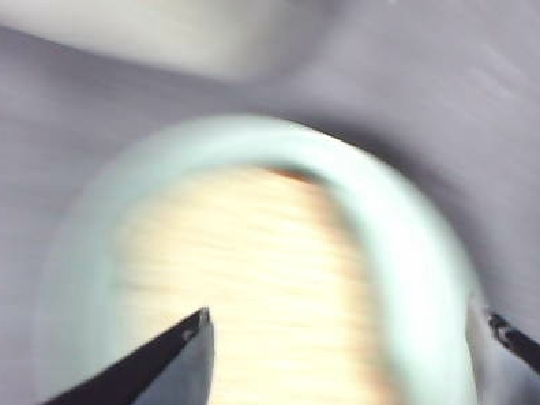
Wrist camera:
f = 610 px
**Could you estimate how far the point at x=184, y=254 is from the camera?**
It's 0.307m away.

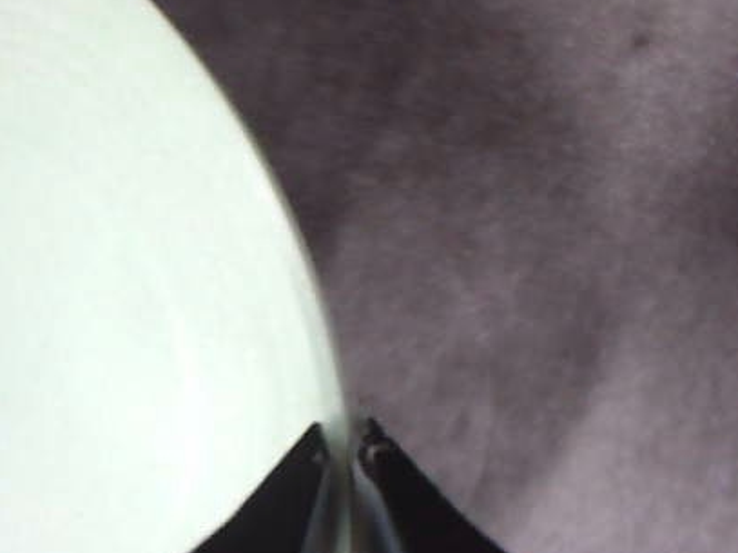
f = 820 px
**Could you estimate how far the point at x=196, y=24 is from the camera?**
It's 0.207m away.

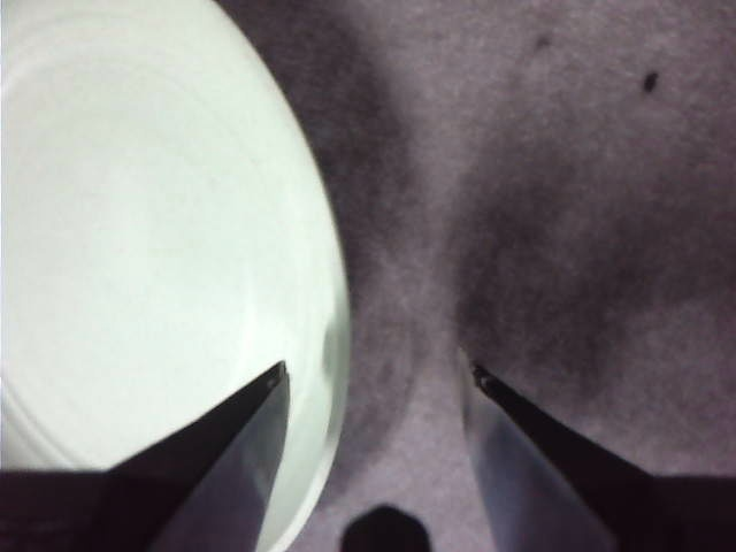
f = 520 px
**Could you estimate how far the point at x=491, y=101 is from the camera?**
It's 0.124m away.

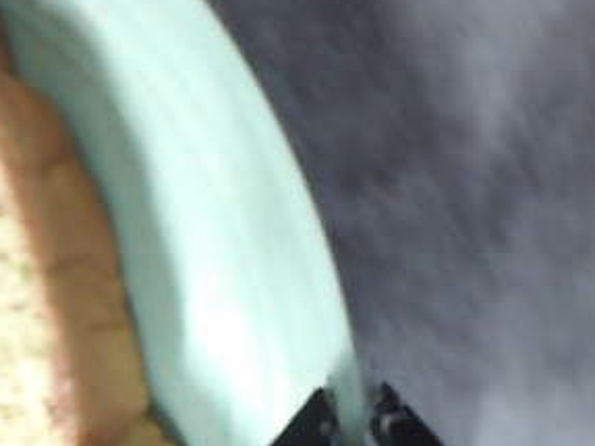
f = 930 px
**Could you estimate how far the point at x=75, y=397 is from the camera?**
It's 0.142m away.

